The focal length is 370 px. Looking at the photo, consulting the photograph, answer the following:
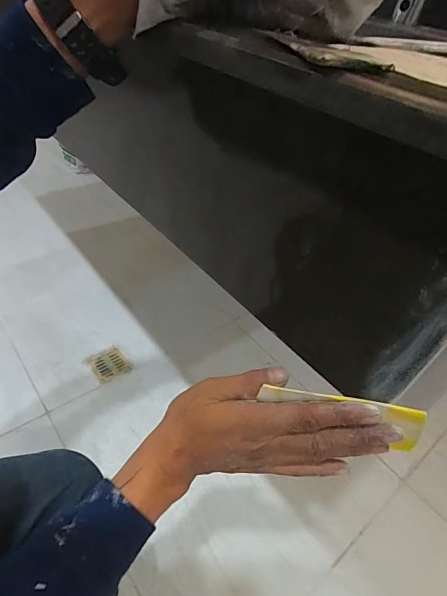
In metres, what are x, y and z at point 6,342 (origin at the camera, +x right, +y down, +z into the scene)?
(-0.619, 0.127, 0.991)

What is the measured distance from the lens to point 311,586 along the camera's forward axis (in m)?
0.71

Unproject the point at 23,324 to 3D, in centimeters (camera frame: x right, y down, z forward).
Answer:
(-60.9, 8.1, 105.9)

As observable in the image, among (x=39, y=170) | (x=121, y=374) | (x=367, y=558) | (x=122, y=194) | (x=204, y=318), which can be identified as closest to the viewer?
(x=122, y=194)

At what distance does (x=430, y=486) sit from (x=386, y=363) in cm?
84.6

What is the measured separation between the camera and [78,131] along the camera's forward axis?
38.0 cm

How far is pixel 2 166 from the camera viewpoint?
0.30 metres

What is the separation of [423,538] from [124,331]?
869 mm

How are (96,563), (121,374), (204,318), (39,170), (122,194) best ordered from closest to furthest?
(96,563)
(122,194)
(121,374)
(204,318)
(39,170)

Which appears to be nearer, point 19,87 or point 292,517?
point 19,87

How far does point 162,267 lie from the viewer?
4.503 feet

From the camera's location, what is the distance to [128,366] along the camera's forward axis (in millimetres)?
999

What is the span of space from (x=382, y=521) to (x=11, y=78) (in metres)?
0.99

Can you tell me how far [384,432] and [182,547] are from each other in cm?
61.7

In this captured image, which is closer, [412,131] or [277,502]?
[412,131]

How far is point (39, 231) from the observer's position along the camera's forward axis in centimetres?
138.5

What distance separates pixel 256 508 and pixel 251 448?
1.967 feet

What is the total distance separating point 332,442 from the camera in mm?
283

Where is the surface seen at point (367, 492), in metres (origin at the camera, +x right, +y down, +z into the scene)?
(0.313, 0.435, 0.865)

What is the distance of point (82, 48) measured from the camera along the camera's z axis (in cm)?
27.0

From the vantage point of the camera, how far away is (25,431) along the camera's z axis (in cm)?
81.1

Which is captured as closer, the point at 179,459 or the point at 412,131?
the point at 412,131

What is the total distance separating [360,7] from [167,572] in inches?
33.38
